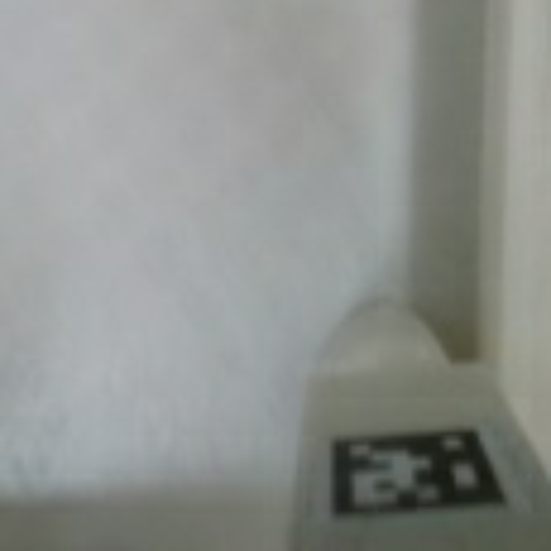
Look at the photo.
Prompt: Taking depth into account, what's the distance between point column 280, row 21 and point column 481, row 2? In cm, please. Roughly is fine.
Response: 4 centimeters.

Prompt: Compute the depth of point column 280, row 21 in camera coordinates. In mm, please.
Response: 155 millimeters.

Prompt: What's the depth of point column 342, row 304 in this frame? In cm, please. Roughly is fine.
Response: 16 centimeters.

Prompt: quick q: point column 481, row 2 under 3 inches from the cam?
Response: Nope.

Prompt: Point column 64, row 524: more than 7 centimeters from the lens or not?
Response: Yep.

